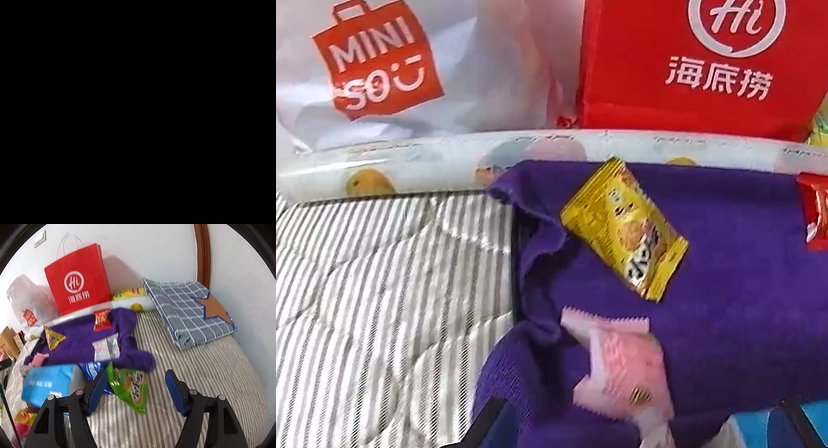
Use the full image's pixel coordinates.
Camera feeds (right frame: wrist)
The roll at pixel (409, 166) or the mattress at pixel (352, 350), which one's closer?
mattress
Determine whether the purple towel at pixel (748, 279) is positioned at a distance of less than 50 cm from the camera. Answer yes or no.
Yes
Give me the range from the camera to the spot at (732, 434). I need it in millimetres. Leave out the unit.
151
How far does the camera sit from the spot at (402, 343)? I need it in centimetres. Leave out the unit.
24.4
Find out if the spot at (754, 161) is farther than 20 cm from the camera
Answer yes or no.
Yes
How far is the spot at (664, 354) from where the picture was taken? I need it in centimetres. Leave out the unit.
23.3
